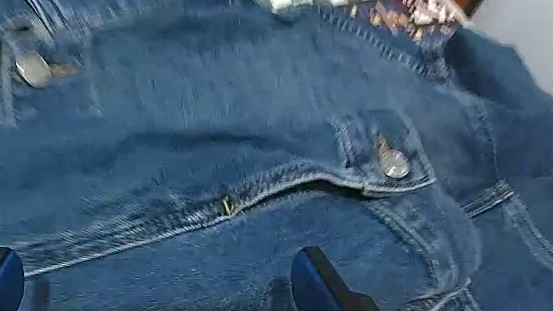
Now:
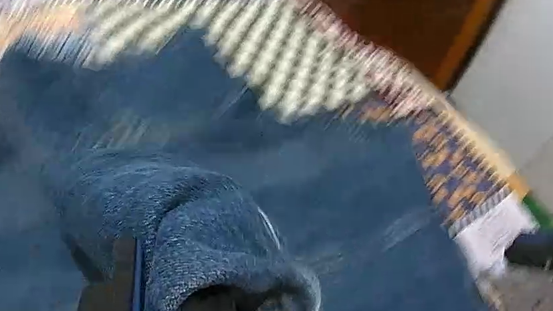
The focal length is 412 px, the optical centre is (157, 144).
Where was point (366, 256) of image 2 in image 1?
[386, 194]
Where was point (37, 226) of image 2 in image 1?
out of view
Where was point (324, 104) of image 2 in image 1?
out of view
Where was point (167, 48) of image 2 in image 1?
out of view
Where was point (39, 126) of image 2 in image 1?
out of view
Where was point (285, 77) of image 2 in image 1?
out of view
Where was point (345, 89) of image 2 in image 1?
out of view
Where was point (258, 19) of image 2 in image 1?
out of view
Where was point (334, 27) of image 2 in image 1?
out of view
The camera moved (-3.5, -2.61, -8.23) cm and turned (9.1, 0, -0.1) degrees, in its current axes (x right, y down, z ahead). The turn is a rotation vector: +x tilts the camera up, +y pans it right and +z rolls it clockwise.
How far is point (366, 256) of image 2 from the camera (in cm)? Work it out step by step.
In image 1: (386, 194)
Lens distortion: too large to triangulate
Depth: about 25.1 cm
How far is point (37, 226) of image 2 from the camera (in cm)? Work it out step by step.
In image 1: out of view, so can't triangulate
Depth: about 25.1 cm
